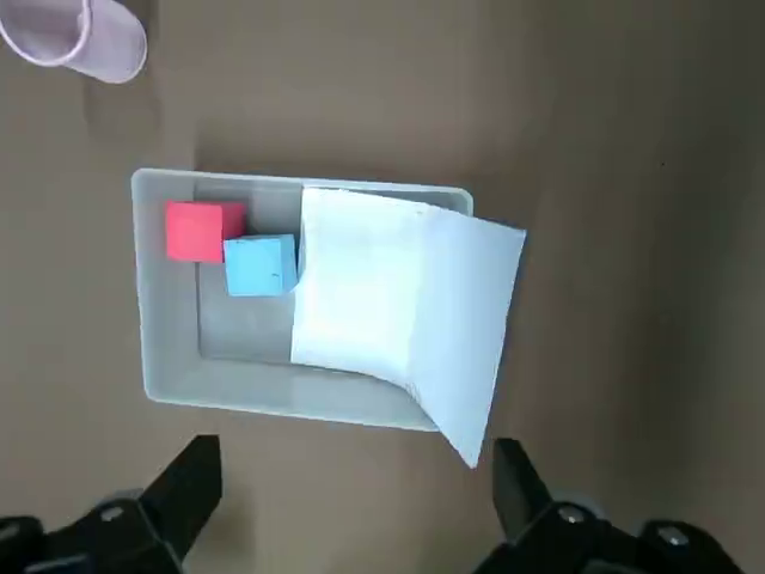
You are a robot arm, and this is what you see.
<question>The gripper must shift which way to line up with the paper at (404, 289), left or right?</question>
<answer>Going by the photo, right.</answer>
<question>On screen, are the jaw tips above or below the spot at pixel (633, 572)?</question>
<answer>In the 2D image, the jaw tips are above the spot at pixel (633, 572).</answer>
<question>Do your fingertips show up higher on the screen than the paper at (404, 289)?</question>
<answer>No.</answer>
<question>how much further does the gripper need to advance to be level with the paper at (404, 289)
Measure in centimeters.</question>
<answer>39 centimeters along the approach axis.</answer>
